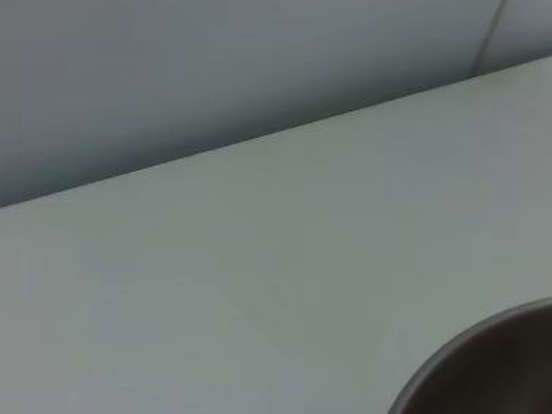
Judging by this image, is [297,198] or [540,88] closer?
[297,198]

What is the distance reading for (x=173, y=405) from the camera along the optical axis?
0.31 meters

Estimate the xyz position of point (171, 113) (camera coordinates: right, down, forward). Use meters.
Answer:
(-0.051, -0.045, 0.431)

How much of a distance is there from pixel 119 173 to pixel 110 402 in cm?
15.5

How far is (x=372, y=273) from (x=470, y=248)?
2.13 inches

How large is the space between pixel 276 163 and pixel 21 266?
13.9cm

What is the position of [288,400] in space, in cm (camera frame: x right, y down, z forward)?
(0.5, 7.1, 32.7)

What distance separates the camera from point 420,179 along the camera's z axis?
44.7 cm

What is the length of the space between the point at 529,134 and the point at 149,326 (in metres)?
0.26

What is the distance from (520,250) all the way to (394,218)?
0.191 ft

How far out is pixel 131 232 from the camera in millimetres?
378

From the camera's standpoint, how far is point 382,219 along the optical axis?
1.370ft

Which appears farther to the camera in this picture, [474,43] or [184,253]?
[474,43]

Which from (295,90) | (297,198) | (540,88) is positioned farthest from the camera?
(540,88)

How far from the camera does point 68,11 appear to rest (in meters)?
0.36

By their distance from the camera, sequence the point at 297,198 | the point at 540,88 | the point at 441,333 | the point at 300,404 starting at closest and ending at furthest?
the point at 300,404, the point at 441,333, the point at 297,198, the point at 540,88

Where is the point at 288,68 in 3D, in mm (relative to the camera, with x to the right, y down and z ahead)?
(6, -70, 459)

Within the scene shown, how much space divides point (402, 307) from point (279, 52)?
148 millimetres

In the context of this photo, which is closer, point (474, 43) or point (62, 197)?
point (62, 197)

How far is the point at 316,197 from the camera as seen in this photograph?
0.42 m

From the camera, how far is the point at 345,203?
42.1cm

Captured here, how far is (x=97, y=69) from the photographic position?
390mm

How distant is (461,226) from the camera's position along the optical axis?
1.393 ft
